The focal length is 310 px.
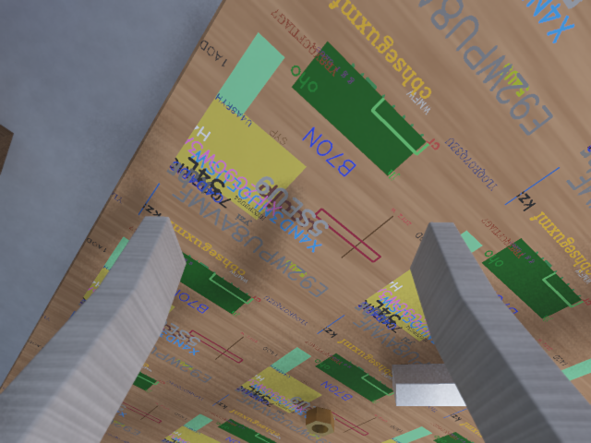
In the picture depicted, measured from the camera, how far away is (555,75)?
0.490 feet

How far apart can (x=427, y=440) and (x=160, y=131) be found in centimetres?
38.3

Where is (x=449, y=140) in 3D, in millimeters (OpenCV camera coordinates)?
(83, -44, 170)

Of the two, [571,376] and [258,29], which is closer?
[258,29]

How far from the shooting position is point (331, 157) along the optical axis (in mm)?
181

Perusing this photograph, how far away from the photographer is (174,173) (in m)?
0.196

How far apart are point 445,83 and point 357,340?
19.7cm

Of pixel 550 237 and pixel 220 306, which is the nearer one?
pixel 550 237

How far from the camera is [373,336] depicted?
0.254m

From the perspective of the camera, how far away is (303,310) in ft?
0.810

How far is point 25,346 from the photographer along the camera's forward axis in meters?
0.310

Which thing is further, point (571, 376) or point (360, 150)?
point (571, 376)

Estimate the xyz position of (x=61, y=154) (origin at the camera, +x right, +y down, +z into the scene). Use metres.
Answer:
(-0.881, -0.252, 1.180)

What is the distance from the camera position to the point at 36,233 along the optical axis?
1.395m

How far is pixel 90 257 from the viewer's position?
240 mm

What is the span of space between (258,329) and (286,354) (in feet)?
0.125

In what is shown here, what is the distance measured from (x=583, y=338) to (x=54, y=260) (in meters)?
1.831
